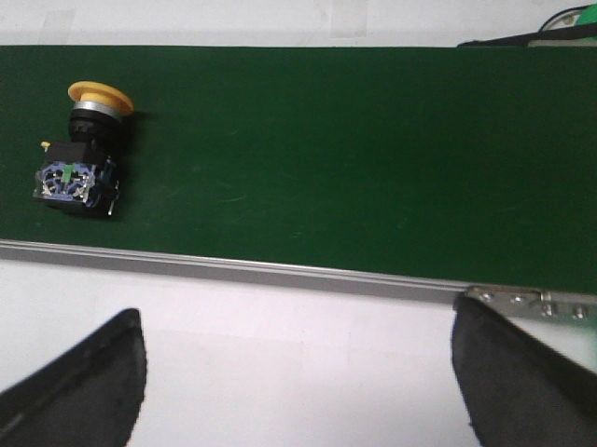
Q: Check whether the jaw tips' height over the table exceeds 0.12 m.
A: Yep
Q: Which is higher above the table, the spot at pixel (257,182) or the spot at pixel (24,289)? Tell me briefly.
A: It's the spot at pixel (257,182).
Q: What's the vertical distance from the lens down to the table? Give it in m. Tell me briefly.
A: It's 0.32 m up.
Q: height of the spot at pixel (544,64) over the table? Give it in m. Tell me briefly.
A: Its height is 0.07 m.
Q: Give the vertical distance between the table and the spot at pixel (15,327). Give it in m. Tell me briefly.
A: Its height is 0.00 m.
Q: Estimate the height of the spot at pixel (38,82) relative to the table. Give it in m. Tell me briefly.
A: Its height is 0.07 m.
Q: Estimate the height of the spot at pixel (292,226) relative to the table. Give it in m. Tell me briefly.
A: It's 0.07 m up.
